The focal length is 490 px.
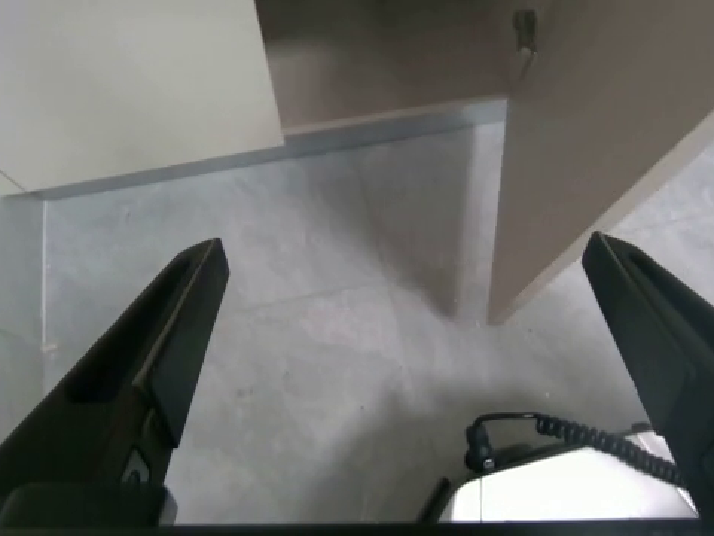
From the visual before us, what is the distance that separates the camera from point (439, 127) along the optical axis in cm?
91.7

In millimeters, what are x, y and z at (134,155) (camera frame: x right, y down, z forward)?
(-336, -170, 733)

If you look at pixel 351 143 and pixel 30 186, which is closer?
pixel 30 186

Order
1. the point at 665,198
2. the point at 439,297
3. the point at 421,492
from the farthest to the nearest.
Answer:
1. the point at 665,198
2. the point at 439,297
3. the point at 421,492

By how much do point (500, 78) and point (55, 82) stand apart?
2.088 feet

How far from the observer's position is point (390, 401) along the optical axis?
757 mm

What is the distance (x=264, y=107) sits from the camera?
2.316 feet

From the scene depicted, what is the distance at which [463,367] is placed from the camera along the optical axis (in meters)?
0.777

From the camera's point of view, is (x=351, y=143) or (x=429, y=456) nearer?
(x=429, y=456)

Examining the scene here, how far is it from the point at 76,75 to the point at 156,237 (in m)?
0.319

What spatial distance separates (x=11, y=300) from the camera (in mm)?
711

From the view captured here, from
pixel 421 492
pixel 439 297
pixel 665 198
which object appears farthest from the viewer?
pixel 665 198

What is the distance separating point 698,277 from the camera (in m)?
0.857

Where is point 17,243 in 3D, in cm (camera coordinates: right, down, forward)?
(-52.8, -3.8, 74.9)

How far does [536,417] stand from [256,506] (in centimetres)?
44.7

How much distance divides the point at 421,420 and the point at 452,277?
9.70 inches

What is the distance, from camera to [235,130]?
73.6cm

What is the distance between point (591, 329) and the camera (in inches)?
31.62

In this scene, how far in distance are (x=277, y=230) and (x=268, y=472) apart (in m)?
0.399

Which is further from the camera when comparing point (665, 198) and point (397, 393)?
point (665, 198)

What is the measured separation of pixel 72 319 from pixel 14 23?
1.477 feet

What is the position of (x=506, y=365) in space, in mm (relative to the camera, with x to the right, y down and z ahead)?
(248, 162, 779)

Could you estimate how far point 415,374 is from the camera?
0.771 meters
